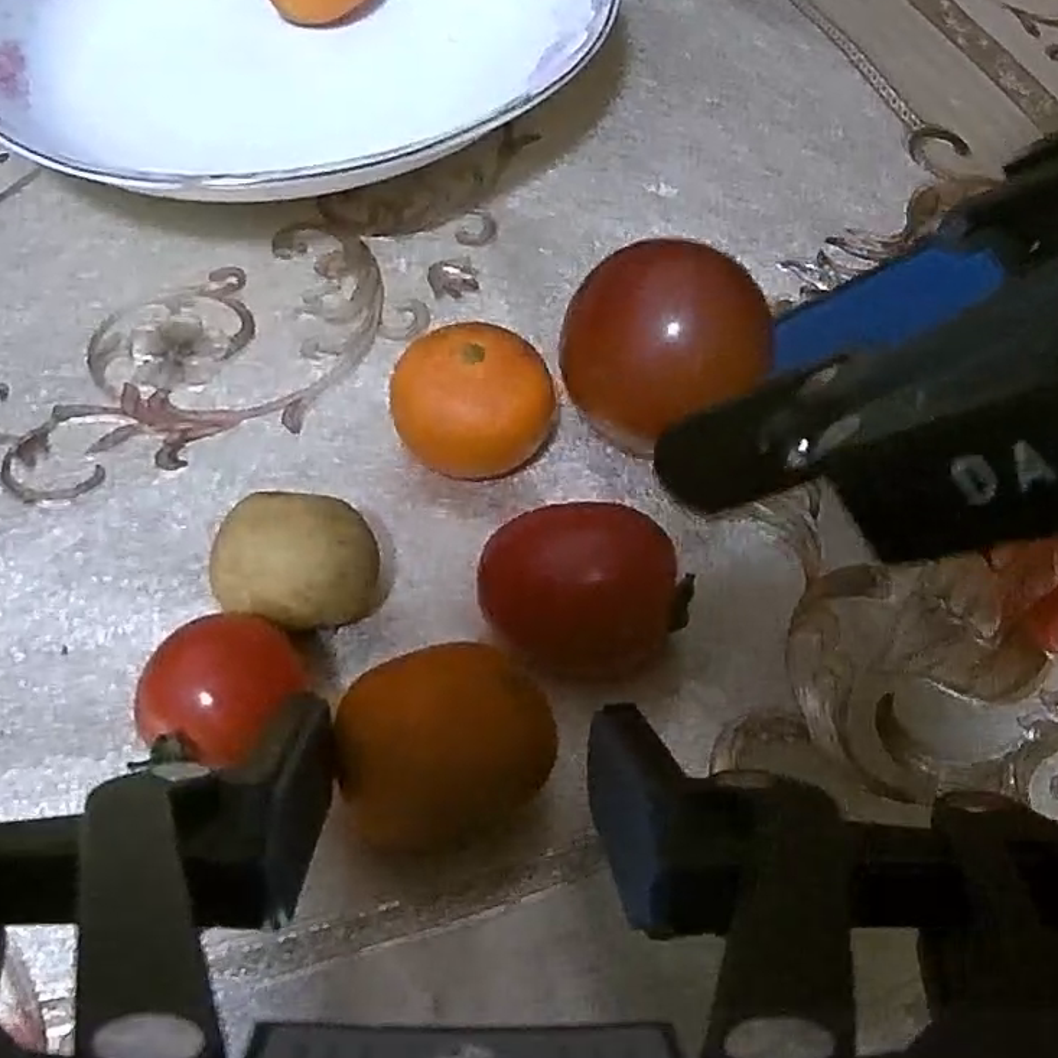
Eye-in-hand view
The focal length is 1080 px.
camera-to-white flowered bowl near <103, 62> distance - 27.7 centimeters
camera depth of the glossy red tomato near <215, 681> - 16.0 centimeters
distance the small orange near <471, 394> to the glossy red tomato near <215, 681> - 7.2 centimeters
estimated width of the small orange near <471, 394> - 3.1 centimeters
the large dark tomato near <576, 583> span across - 3.7 centimeters
